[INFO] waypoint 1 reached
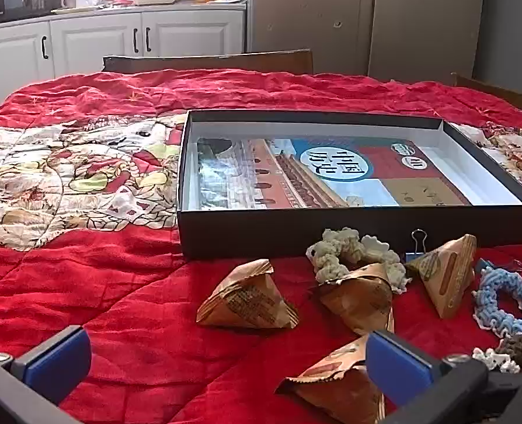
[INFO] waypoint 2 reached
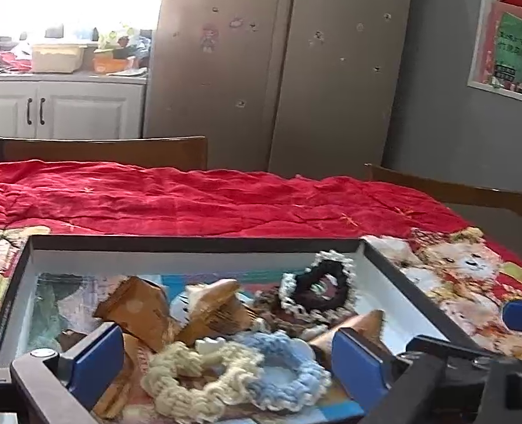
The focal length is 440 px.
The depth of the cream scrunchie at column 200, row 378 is 250 mm.
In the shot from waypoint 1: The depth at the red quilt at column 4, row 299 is 266 mm.
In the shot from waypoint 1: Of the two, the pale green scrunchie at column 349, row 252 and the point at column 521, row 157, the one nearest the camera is the pale green scrunchie at column 349, row 252.
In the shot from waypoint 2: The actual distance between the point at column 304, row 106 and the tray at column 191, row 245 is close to 1240 mm.
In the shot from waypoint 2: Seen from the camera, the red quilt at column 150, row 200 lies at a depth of 525 mm.
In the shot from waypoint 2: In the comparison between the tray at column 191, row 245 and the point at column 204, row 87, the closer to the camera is the tray at column 191, row 245.
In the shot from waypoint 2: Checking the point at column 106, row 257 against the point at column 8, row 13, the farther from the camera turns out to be the point at column 8, row 13.
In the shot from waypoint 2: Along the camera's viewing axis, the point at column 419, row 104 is 1550 mm out.
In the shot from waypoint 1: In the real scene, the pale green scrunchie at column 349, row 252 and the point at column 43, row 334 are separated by 219 mm, point to point.
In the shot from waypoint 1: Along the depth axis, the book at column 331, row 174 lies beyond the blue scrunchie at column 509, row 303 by 149 mm.
